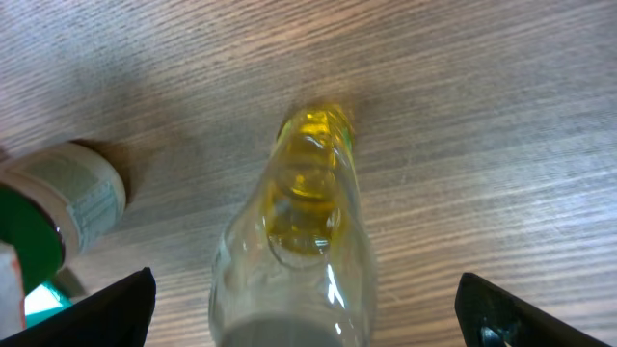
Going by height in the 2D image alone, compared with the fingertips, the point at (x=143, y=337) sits lower.
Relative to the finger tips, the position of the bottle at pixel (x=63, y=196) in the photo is higher.
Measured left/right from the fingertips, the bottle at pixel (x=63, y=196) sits 5.2 in left.
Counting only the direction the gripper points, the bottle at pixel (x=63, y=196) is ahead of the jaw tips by 3.0 in.
